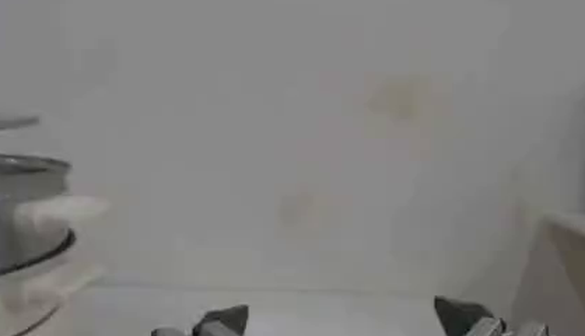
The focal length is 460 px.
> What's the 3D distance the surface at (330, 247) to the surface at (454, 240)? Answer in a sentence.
The vector from the surface at (330, 247) to the surface at (454, 240) has a length of 20.5 centimeters.
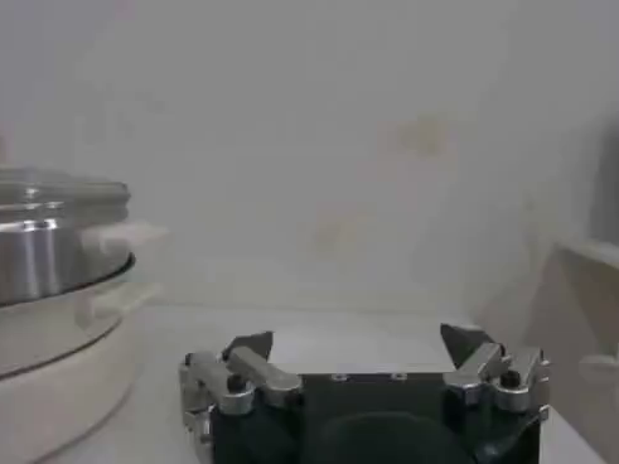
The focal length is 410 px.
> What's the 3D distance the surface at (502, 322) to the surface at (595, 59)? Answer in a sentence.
The vector from the surface at (502, 322) to the surface at (595, 59) has a length of 49.0 centimeters.
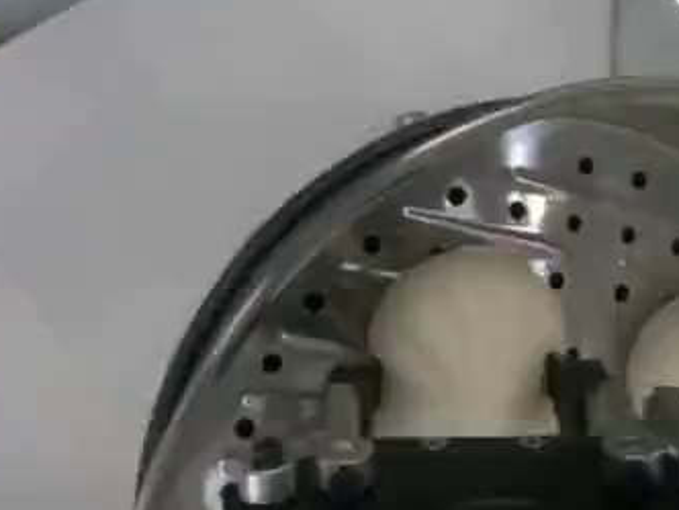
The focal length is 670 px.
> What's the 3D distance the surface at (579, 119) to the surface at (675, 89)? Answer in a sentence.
The vector from the surface at (579, 119) to the surface at (675, 89) has a length of 7.2 centimeters.
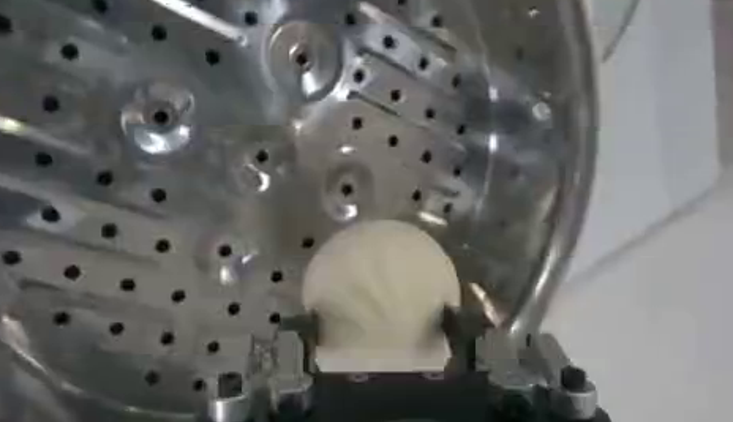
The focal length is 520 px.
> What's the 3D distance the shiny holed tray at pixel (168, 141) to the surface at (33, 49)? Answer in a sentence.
The vector from the shiny holed tray at pixel (168, 141) to the surface at (33, 49) has a length of 6.2 centimeters.
